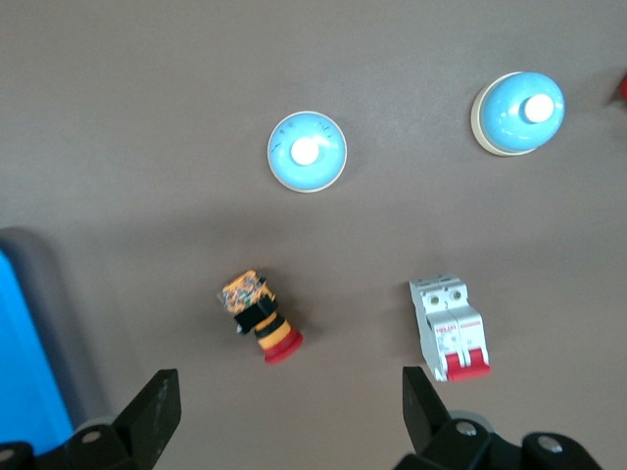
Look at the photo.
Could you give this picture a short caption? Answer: Small objects scattered on a grey surface
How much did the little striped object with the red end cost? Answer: I can't tell its price from a photo.
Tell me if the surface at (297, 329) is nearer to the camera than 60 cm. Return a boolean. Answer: True
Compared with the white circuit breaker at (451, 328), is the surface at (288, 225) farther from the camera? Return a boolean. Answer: True
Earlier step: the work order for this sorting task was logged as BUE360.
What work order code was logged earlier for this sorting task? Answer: BUE360
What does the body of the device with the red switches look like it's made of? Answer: Hard plastic
